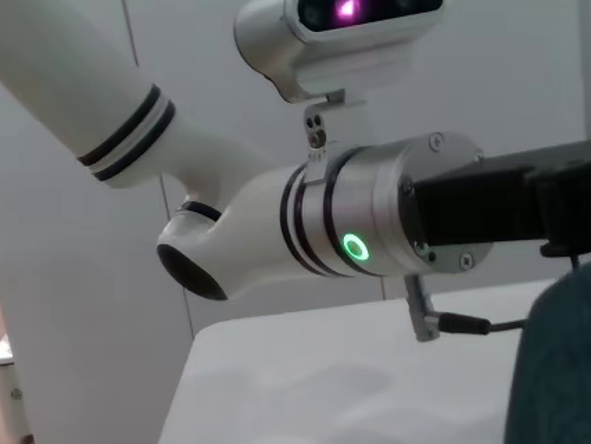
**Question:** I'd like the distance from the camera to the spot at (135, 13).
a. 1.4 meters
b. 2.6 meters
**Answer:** a

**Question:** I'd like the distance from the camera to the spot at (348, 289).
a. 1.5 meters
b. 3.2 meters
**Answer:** a

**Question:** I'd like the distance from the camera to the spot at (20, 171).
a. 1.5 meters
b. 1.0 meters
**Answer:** a

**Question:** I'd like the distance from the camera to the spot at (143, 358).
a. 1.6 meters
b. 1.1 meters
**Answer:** a

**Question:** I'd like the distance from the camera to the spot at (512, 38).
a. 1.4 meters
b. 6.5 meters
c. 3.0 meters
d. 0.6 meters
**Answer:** a

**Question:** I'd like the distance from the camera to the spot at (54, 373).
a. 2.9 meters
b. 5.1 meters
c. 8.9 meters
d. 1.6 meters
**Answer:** d

